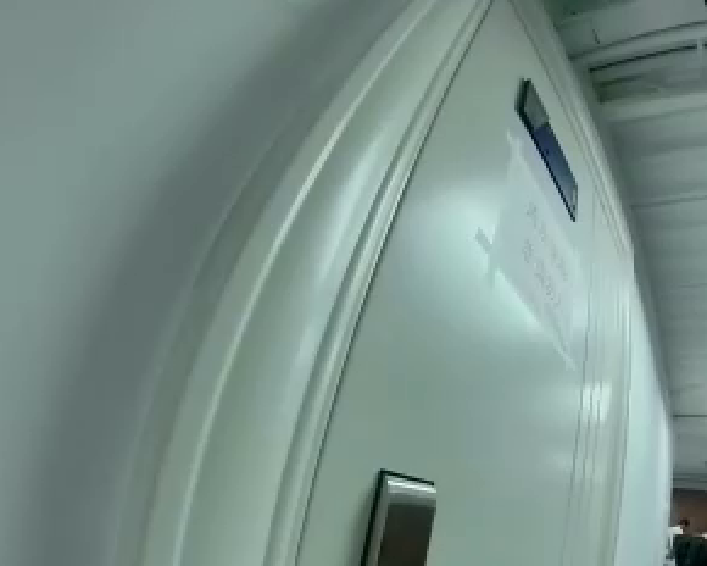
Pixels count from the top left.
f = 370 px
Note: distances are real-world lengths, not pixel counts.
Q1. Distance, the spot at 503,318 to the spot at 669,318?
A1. Around 196.7 cm.

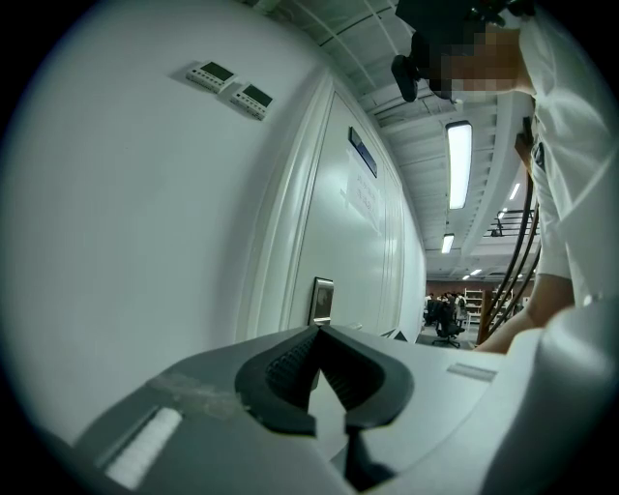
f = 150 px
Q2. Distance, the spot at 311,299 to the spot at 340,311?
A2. Around 14.6 cm.

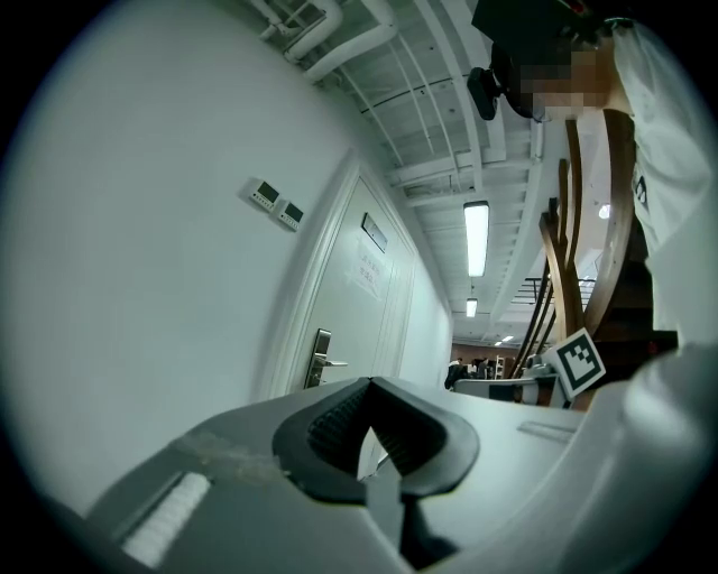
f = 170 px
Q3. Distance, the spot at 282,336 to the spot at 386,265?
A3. Around 84.0 cm.

